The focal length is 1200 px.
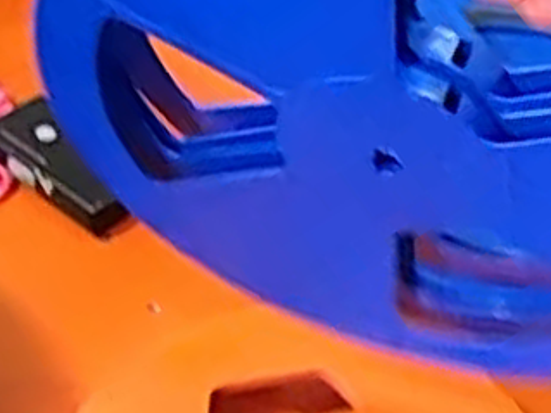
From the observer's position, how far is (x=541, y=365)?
0.597 metres

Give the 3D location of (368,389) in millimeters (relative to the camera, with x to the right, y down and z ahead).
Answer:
(55, 108, 734)

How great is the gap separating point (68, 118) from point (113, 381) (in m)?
0.199

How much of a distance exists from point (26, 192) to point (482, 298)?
37.4cm

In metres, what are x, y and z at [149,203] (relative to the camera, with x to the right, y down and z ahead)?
(-0.063, -0.002, 0.604)

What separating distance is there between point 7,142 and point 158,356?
0.776 feet

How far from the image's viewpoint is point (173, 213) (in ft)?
2.002

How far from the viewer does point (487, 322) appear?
2.000 ft

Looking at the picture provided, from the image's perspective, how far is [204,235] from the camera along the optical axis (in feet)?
2.036

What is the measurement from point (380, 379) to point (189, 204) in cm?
19.0

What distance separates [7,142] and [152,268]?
15.0 centimetres

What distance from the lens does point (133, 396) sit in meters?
0.700

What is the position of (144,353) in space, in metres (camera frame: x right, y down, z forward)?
(-0.078, 0.087, 0.720)

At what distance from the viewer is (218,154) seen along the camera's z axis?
58.7 centimetres

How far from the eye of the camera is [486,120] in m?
0.490

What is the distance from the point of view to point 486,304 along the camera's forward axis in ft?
2.005

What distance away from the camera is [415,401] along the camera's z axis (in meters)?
0.708
